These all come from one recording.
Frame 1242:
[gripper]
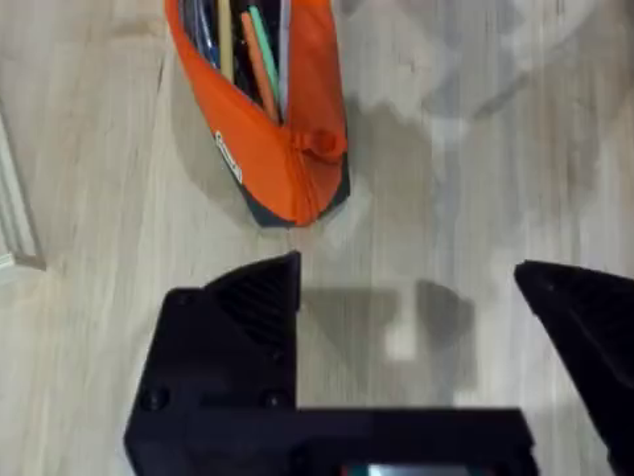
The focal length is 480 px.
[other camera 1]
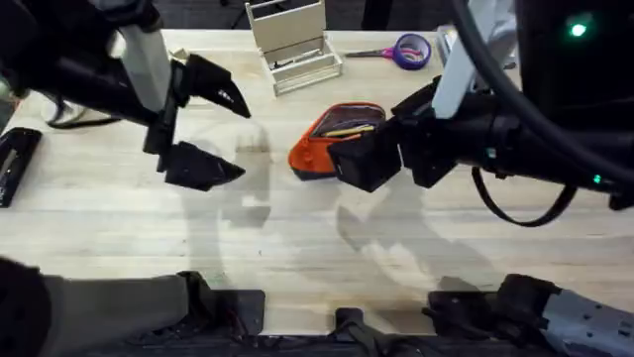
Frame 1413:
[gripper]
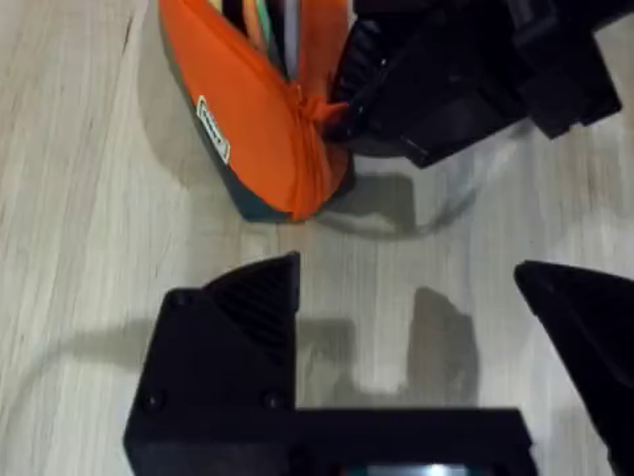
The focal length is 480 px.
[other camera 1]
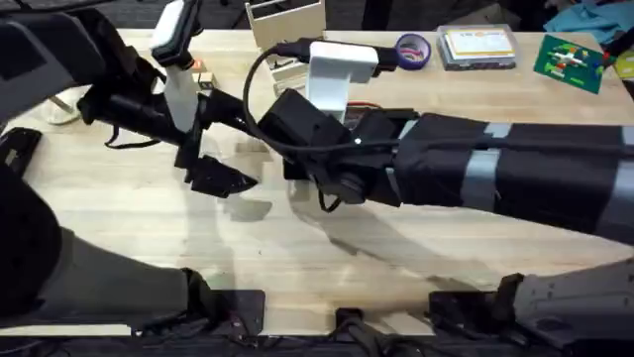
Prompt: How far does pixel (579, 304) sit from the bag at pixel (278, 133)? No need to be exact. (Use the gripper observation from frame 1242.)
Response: around 8 inches

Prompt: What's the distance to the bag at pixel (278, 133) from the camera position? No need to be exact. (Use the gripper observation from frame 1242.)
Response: around 12 inches

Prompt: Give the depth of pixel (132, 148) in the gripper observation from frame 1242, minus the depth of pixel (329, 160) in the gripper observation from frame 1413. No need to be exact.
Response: 5 inches

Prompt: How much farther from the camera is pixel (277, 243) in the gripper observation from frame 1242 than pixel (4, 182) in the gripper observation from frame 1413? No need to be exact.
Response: 3 inches

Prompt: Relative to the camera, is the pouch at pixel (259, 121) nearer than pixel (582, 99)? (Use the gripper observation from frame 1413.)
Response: no

